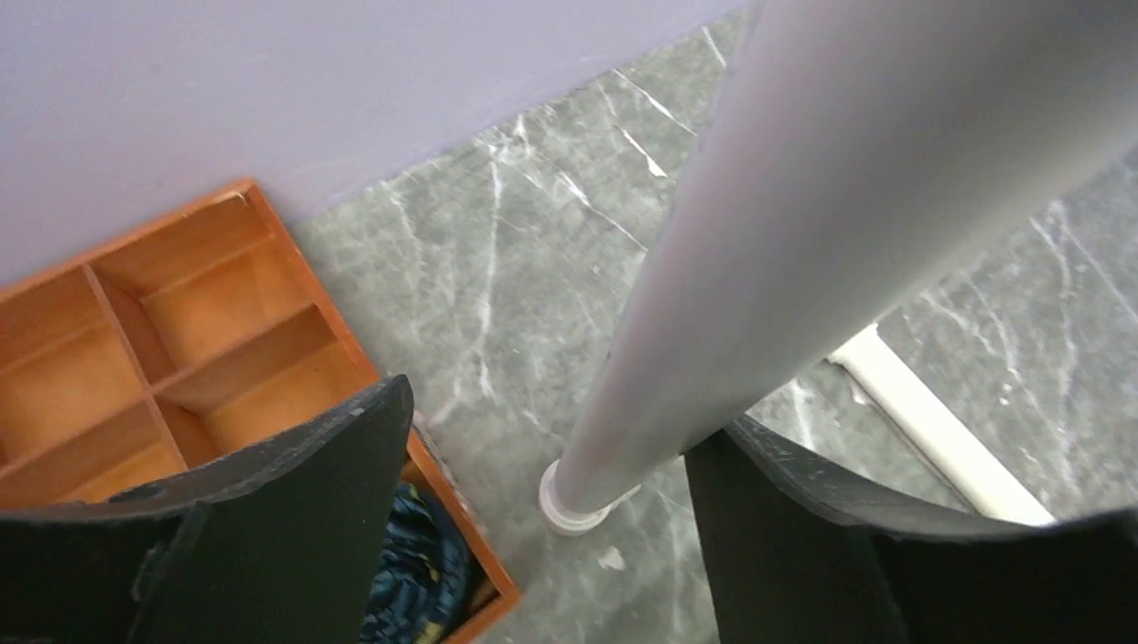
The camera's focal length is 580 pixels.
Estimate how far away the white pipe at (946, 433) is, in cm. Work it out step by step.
Real size ≈ 2.6 cm
Opposite edges: (924, 454), (960, 421)
Size in the image = √((960 - 924)² + (454 - 421)²) = 49 px
Depth = focal length × real size / size in the image = 580 × 2.6 / 49 = 30.8 cm
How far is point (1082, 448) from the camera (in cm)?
34.1
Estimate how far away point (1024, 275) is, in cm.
38.9
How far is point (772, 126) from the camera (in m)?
0.059
